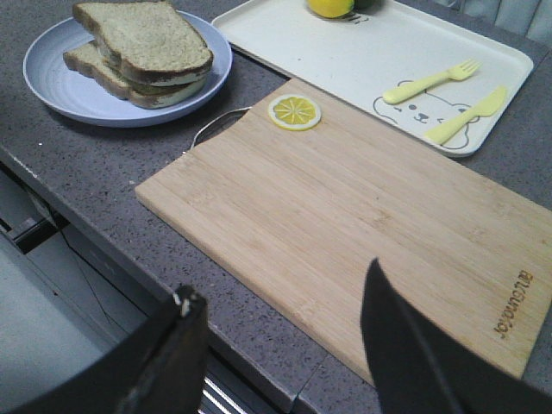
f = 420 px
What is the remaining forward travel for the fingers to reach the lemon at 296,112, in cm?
36.2 cm
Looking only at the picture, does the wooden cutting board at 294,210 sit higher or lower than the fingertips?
higher
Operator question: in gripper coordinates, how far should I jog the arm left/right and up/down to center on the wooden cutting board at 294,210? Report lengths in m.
right: 0.014 m and down: 0.073 m
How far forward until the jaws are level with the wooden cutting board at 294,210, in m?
0.250 m
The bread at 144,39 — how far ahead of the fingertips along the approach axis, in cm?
38.8 cm
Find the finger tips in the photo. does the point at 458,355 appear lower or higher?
lower
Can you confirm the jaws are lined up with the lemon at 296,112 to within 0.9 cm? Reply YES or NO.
NO
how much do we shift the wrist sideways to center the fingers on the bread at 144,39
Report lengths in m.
left: 0.144 m
